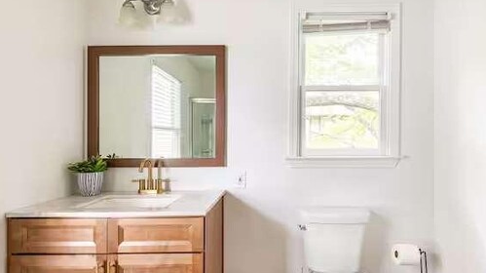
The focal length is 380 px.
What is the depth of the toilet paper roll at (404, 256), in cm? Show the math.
Endpoints: (391, 254), (420, 254)
Physical size ~ 17.8 cm
Size in pixels = 420 - 391 = 29 px
Depth = focal length * physical size / size in pixels = 380 * 17.8 / 29 = 233.2 cm
